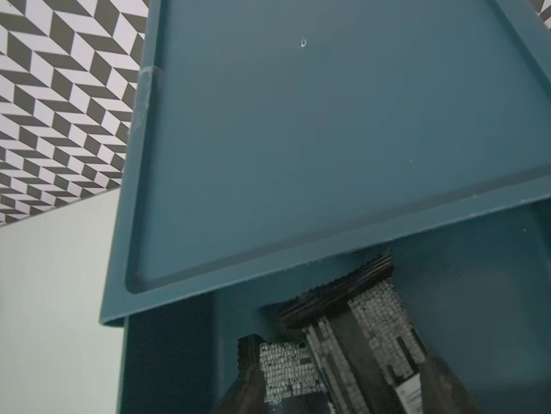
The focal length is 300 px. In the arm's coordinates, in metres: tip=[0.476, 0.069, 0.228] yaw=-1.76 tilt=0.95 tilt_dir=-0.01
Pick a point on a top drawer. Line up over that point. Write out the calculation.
Top drawer: at (363, 101)
Where the gripper would land: (333, 371)
Offset right in the picture ≈ 0.016 m
Offset up in the picture ≈ 0.091 m
Picture right, in the arm's axes = (cos(yaw), sin(yaw)) = (cos(-1.76), sin(-1.76)) = (-0.188, -0.982)
Picture up, in the arm's axes = (-sin(yaw), cos(yaw)) = (0.982, -0.188)
Move = offset right · picture right + offset up · picture up = 0.016 · (-0.188, -0.982) + 0.091 · (0.982, -0.188) = (0.086, -0.033) m
Goal = tip + move = (0.476, 0.069) + (0.086, -0.033) = (0.562, 0.036) m
Distance to move = √(0.086² + (-0.033)²) = 0.092 m
Lined up before moving (within 0.02 m)? 0.092 ≥ 0.02, so no
